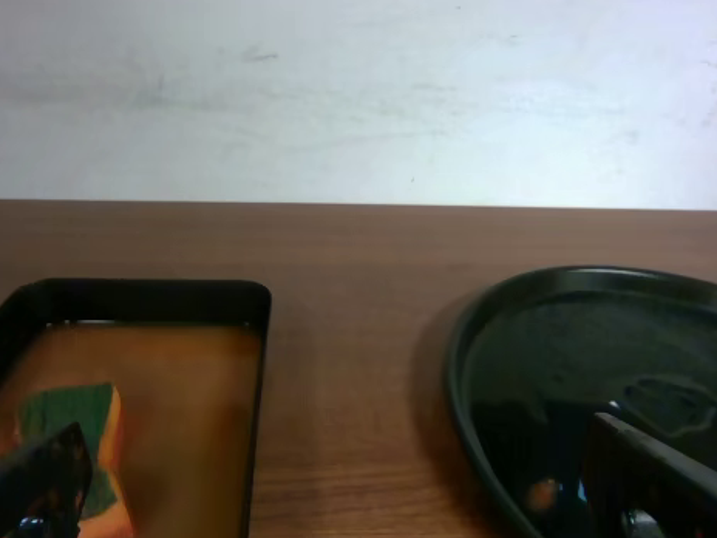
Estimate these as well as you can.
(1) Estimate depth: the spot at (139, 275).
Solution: Close to 45.2 cm.
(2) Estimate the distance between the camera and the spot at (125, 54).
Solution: I'd say 51.6 cm.
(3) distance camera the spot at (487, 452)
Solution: 30.4 cm, roughly.
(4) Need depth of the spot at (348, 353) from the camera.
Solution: It's roughly 38.0 cm from the lens.
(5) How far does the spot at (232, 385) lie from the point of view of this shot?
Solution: Roughly 33.5 cm.
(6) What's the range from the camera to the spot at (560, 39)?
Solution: 55.6 cm, roughly.
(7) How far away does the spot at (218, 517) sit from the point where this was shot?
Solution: 25.5 cm.
